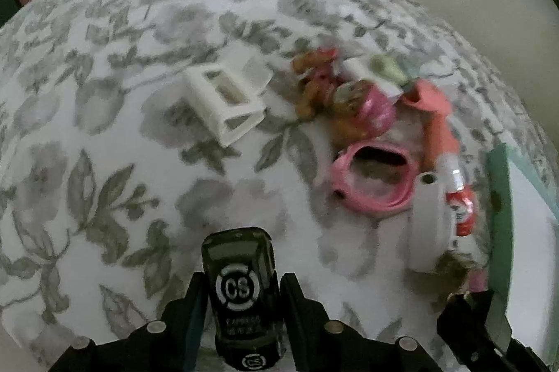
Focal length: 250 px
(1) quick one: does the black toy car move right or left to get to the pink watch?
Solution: right
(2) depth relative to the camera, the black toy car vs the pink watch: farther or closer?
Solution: closer
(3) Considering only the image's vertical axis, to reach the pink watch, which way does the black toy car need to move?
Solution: up
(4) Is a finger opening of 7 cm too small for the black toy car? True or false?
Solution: false
